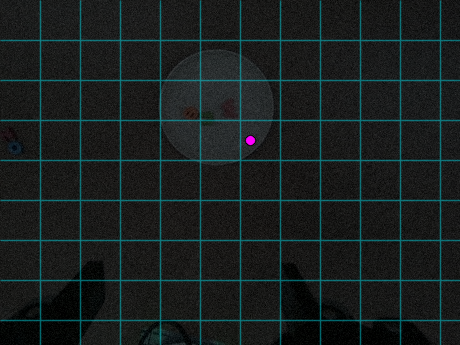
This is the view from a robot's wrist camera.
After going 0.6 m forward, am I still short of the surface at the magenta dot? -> no
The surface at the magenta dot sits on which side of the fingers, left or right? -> right
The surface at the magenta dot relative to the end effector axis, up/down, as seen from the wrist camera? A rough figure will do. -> up by 0.05 m
